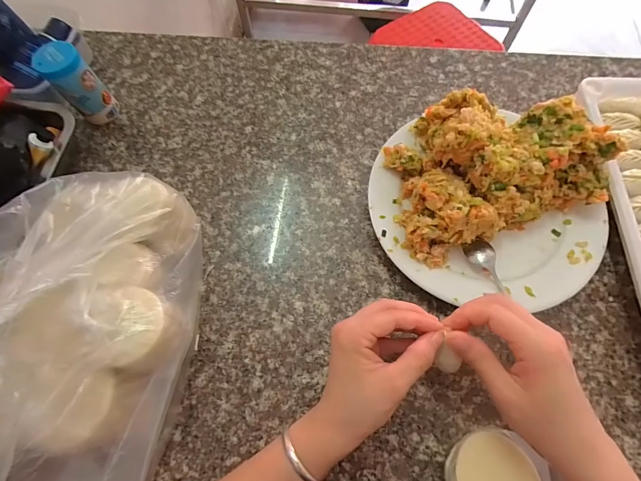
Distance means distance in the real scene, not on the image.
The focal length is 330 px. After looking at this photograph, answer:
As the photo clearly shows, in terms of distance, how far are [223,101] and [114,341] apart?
13.12 inches

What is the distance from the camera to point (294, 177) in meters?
0.413

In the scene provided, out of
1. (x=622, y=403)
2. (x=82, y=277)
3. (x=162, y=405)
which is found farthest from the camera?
(x=622, y=403)

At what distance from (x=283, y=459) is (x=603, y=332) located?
1.094ft

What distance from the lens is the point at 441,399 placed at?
32.0 centimetres

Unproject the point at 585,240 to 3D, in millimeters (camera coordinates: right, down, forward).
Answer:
(277, 0, 346)

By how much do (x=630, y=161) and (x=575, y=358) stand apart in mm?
220

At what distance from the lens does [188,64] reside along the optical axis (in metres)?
0.483

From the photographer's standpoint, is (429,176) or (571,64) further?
(571,64)

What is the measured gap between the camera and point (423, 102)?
17.56 inches

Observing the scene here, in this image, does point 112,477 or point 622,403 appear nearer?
point 112,477

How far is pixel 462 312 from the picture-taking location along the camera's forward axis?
260mm

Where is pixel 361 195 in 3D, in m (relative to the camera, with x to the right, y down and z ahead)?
(0.050, -0.055, 0.402)

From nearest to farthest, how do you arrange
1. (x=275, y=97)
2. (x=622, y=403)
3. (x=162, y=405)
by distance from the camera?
(x=162, y=405) < (x=622, y=403) < (x=275, y=97)

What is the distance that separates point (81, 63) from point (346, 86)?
326 mm

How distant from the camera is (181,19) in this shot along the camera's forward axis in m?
1.013

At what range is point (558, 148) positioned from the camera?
31.5 centimetres

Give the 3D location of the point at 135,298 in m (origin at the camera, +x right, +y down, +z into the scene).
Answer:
(-0.160, 0.050, 0.286)

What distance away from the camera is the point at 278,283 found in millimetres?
366

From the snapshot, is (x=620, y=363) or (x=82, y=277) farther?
(x=620, y=363)

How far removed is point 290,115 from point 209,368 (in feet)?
1.068

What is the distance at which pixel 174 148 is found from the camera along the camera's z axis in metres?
0.434

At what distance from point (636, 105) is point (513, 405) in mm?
388
